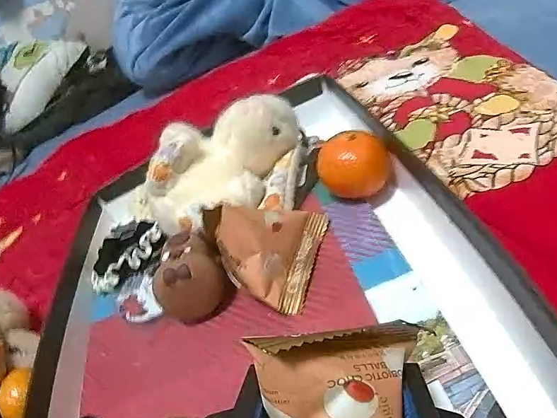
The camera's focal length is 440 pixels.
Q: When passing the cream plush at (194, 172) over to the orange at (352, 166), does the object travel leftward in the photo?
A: No.
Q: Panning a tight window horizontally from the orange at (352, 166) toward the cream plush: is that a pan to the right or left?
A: Left.
